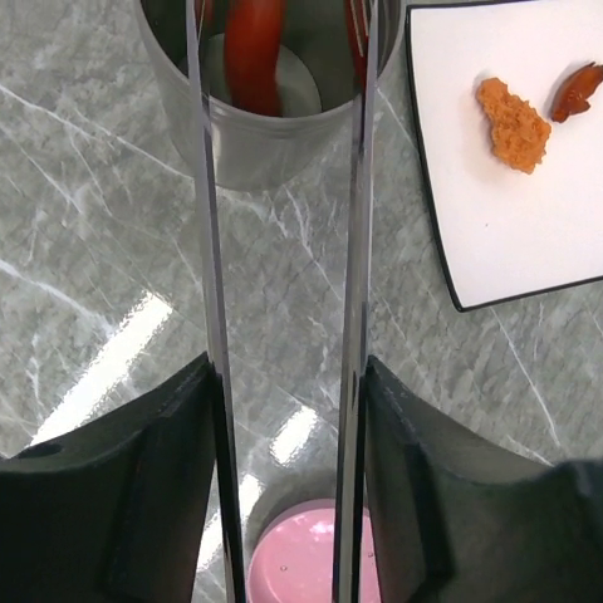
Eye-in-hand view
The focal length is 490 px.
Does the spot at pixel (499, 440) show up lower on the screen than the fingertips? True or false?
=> true
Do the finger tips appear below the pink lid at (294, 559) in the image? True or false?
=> false
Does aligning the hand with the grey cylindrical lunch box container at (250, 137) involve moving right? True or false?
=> false
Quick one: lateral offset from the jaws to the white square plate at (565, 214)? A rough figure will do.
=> right 20 cm
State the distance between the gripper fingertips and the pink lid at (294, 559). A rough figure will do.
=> ~27 cm
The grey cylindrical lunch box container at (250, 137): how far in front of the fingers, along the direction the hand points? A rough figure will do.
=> ~10 cm
